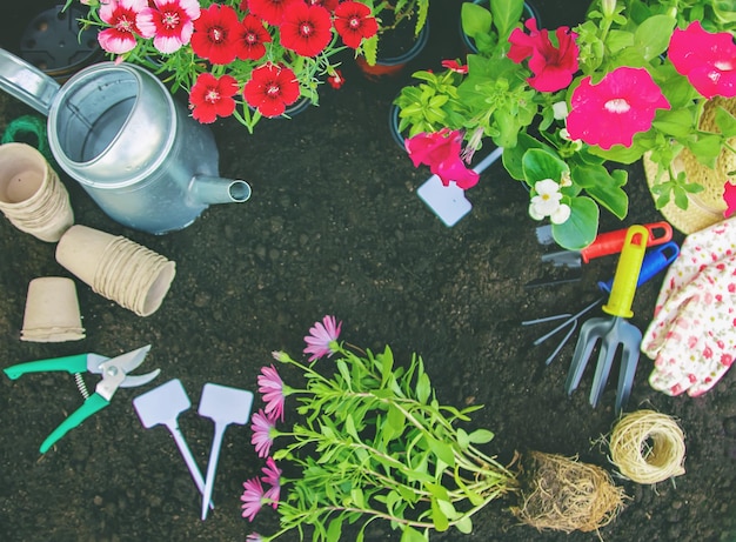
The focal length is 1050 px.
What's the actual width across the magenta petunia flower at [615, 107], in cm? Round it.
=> 7
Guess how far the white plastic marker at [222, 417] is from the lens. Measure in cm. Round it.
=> 105
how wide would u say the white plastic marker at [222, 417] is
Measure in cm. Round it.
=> 4
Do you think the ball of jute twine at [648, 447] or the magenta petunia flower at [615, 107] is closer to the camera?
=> magenta petunia flower
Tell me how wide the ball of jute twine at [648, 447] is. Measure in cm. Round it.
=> 7
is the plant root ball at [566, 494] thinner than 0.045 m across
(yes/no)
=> no
